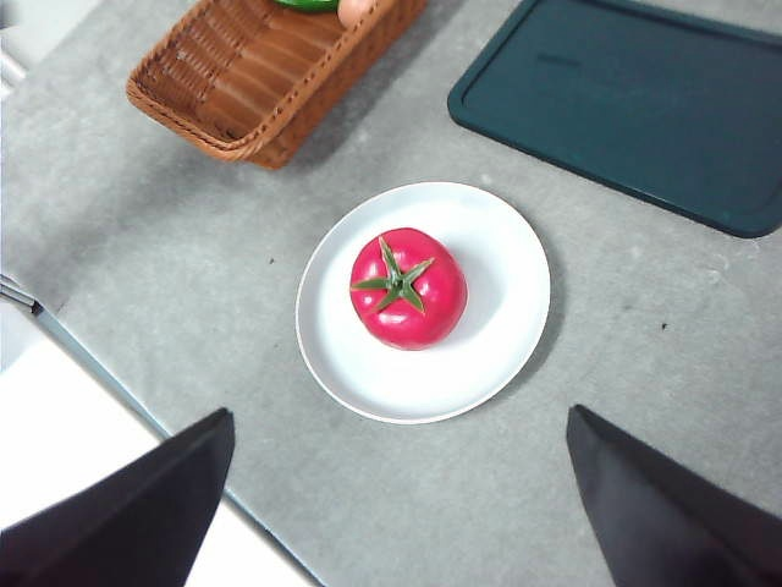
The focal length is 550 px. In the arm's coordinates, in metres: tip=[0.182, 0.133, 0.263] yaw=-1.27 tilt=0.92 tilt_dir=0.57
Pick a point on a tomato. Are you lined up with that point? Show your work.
Tomato: at (408, 289)
Where the gripper would land, going straight down: (530, 532)
Offset right in the image ≈ -0.052 m
Offset up in the image ≈ 0.132 m
Image right, in the arm's axes = (cos(yaw), sin(yaw)) = (cos(-1.27), sin(-1.27)) = (0.296, -0.955)
Image up, in the arm's axes = (-sin(yaw), cos(yaw)) = (0.955, 0.296)
Move = offset right × image right + offset up × image up = -0.052 × (0.296, -0.955) + 0.132 × (0.955, 0.296) = (0.111, 0.089) m
Goal = tip + move = (0.182, 0.133) + (0.111, 0.089) = (0.293, 0.222) m
Length of the move = √(0.111² + 0.089²) = 0.142 m
Lined up (within 0.02 m)? 0.142 ≥ 0.02, so no
